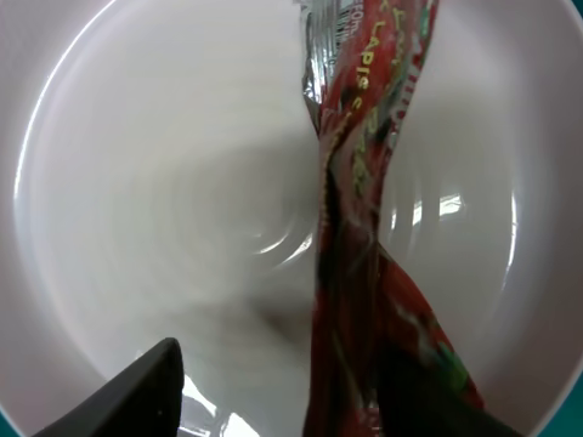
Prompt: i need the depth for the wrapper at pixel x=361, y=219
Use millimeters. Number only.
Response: 87

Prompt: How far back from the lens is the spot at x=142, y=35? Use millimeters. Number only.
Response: 120

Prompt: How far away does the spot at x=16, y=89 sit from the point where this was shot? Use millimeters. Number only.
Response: 119

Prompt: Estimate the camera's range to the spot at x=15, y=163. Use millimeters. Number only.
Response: 124

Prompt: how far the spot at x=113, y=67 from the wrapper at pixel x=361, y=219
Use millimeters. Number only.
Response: 93

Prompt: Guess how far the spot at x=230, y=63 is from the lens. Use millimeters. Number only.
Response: 119

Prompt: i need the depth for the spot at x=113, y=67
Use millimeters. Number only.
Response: 122

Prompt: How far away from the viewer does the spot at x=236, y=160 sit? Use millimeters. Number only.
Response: 119

